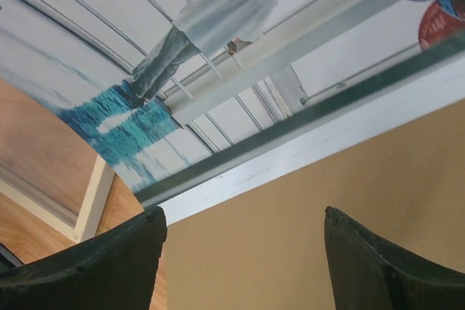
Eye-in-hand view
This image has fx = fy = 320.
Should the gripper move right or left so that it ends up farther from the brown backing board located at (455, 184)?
left
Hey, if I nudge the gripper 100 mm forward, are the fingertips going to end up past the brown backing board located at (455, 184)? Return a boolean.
true
